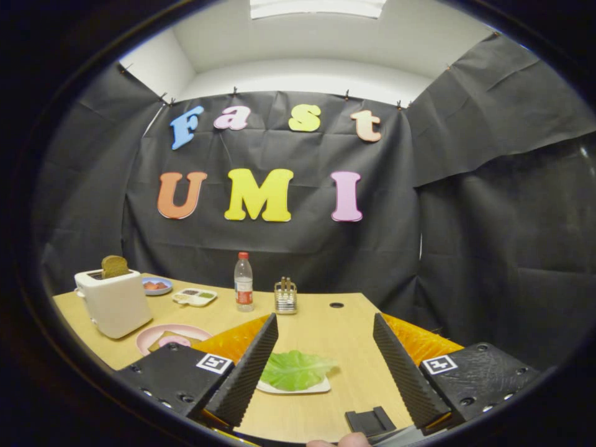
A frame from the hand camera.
Looking through the camera, the red cap at (243,256) is about 647mm away.
Measured from the camera, the closer of the white sauce dish at (195,296) and the leafy greens at (293,370) is the leafy greens.
The direct distance between the red cap at (243,256) and the leafy greens at (293,370) works out to 446mm.
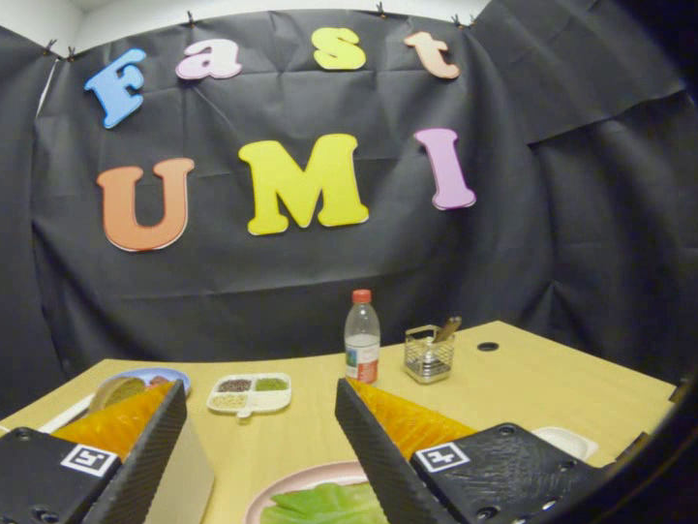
Looking through the camera, the table at (511,386) is about 484mm away.
Measured from the camera, the closer of the spot at pixel (383,91) and the spot at pixel (90,349) is the spot at pixel (90,349).
The direct distance between the table at (511,386) and the spot at pixel (361,285) works out to 561mm.
